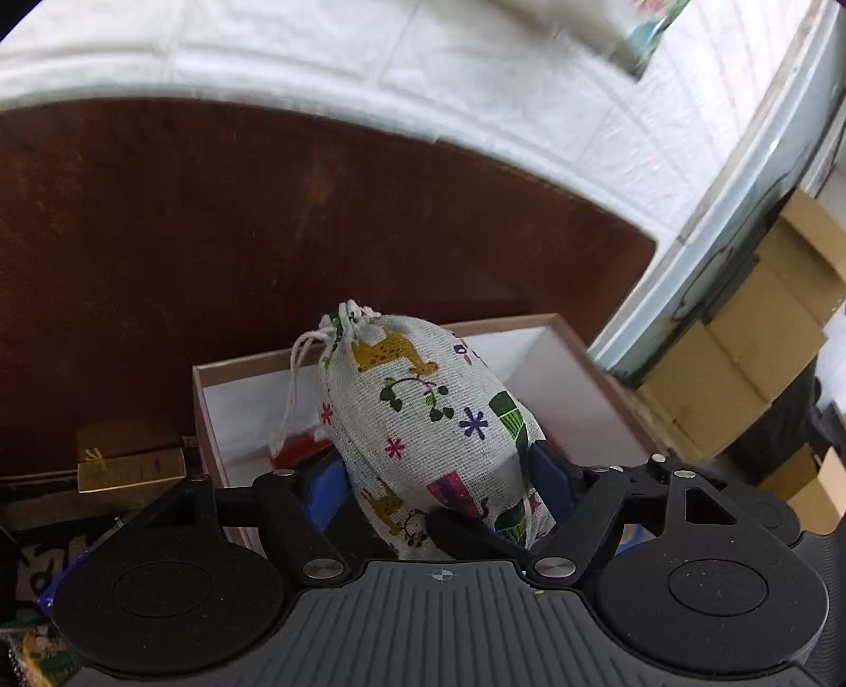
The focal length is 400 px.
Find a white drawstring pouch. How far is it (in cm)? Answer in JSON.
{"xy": [423, 418], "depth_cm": 12.6}
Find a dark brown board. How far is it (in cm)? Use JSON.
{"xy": [265, 238], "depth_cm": 15.9}
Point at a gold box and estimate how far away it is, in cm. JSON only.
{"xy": [130, 465], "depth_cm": 18.9}
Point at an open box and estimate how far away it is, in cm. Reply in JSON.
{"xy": [592, 370], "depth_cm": 33.1}
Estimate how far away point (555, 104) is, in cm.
22.6
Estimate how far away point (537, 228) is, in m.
0.26
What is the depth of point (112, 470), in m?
0.18
